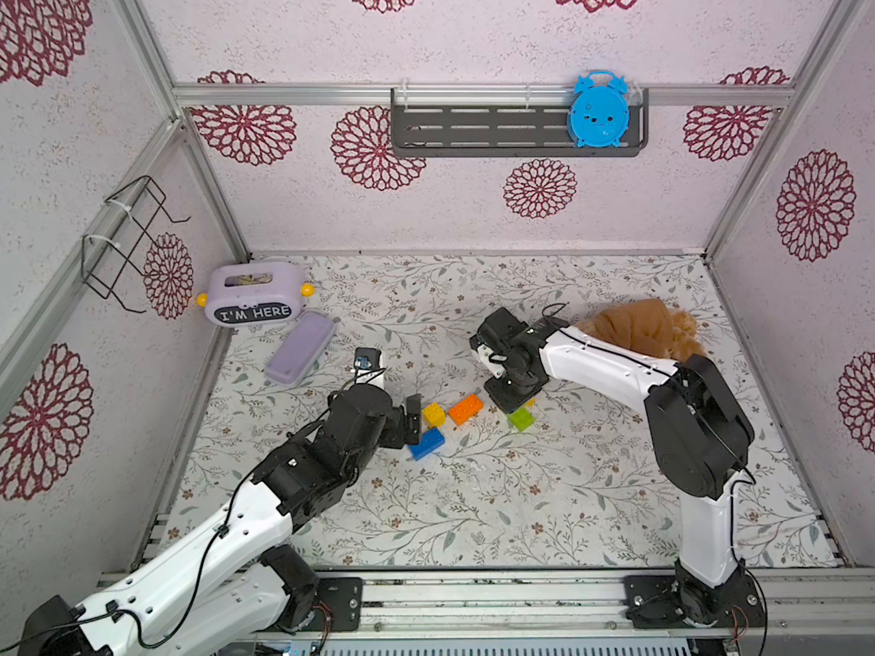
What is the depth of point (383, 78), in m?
0.938
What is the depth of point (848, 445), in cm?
86.1
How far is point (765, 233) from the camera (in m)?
1.079
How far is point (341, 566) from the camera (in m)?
0.799
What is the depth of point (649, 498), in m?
0.862
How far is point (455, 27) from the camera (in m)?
0.868
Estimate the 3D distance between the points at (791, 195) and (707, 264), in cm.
29.9
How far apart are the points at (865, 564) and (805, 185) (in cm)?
67.5
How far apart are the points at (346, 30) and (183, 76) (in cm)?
32.8
